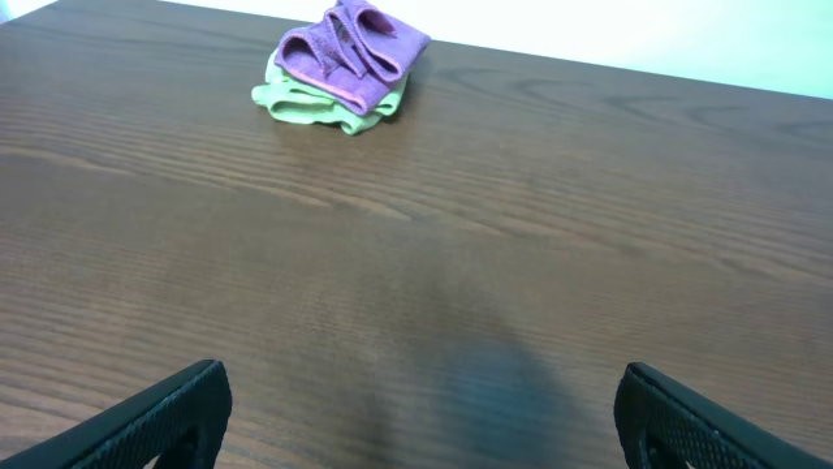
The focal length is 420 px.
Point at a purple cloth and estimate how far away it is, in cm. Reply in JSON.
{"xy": [352, 54], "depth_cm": 36.2}
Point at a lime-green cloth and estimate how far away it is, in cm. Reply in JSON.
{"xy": [300, 104], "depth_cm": 37.8}
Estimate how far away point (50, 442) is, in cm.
5.9
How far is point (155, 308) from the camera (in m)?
0.250
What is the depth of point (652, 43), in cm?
55.0
